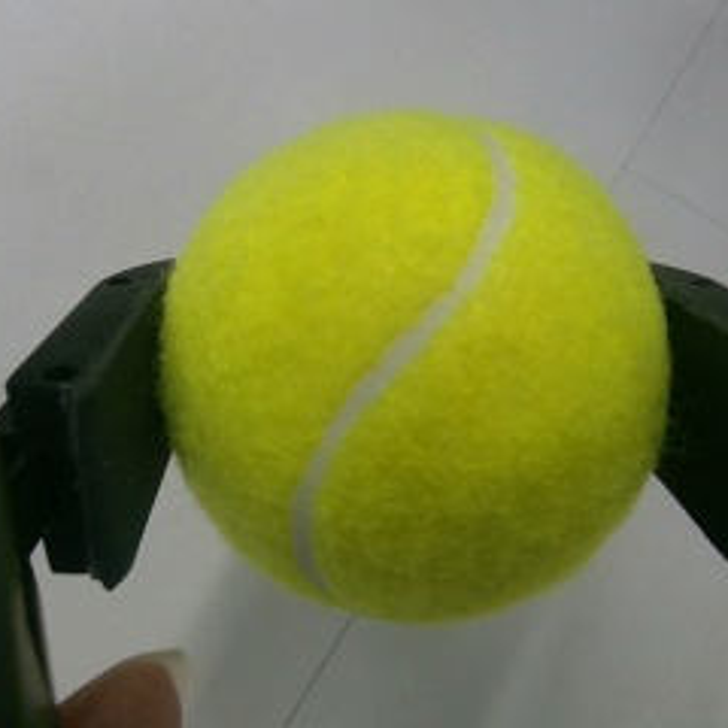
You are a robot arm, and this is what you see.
the tennis ball seen at 417,365 real width - 7 cm
the tennis ball seen at 417,365 camera range - 7 cm
